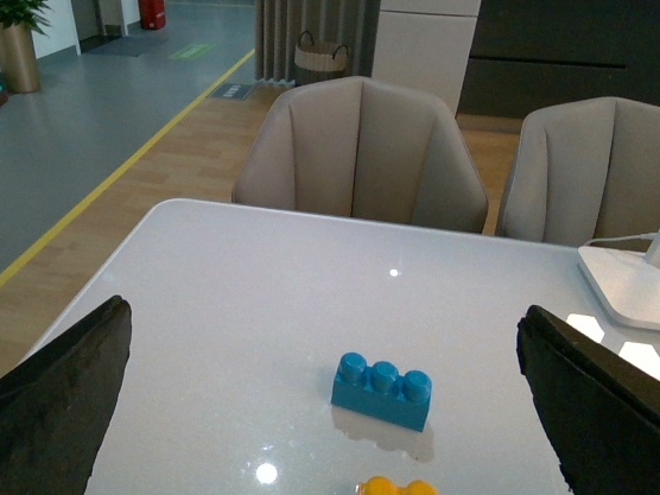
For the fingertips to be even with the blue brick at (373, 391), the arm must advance 23.2 centimetres.
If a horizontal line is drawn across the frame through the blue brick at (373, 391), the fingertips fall above it.
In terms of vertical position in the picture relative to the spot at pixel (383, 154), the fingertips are further down.
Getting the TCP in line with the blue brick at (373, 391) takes 8.2 centimetres to the right and 30.3 centimetres down.
